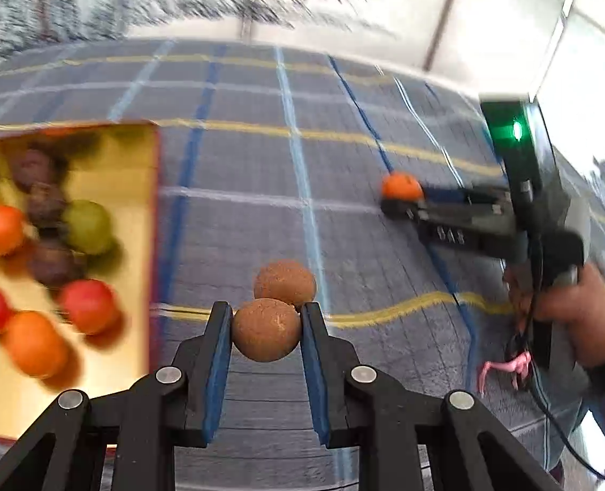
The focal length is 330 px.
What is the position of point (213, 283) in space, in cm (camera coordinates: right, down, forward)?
(-5.7, 2.5, 20.8)

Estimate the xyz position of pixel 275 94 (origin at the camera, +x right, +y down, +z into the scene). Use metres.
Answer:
(-0.032, -0.198, 0.401)

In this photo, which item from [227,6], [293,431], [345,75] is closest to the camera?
[293,431]

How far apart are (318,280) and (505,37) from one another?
0.996 m

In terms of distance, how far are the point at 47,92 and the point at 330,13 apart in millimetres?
630

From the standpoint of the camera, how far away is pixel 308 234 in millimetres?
254

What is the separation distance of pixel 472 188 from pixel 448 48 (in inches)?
28.07

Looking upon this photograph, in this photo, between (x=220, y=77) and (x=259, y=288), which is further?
(x=220, y=77)

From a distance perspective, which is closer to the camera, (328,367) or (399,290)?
(328,367)

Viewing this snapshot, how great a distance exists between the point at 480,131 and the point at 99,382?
538mm

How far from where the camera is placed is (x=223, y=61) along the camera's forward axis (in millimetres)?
452

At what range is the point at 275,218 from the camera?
25.7 cm

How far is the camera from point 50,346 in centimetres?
12.8

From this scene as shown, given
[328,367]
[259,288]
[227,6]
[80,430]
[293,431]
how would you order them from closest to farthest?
[80,430], [328,367], [259,288], [293,431], [227,6]

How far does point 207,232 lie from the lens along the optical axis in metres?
0.233

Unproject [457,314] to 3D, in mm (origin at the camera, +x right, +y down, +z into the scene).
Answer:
(122, 55, 233)

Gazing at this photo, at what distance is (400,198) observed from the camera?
0.279 metres

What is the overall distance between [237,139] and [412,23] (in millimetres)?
678

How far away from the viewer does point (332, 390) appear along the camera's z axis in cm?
7.8

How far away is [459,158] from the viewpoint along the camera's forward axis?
399 millimetres

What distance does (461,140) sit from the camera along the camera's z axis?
435 millimetres

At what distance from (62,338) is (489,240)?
256mm

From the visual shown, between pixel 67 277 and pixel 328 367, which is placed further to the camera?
pixel 67 277
